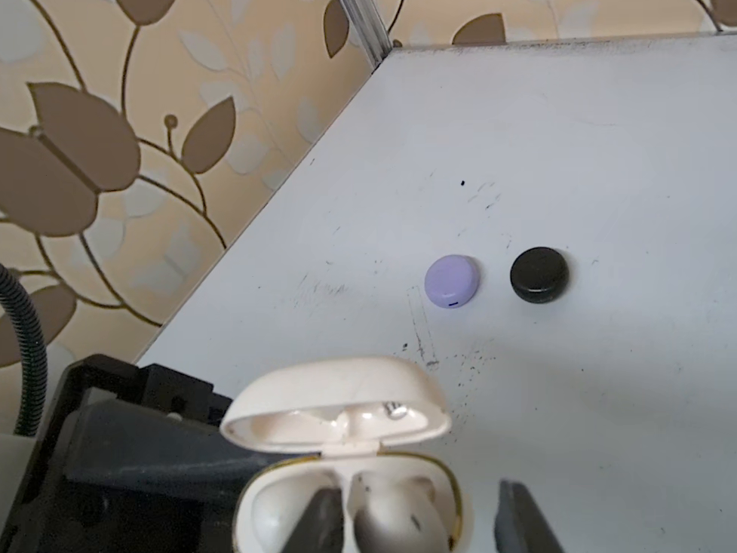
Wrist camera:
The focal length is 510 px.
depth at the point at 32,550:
150 mm
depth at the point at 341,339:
495 mm
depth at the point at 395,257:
524 mm
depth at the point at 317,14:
771 mm
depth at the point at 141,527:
171 mm
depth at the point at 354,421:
126 mm
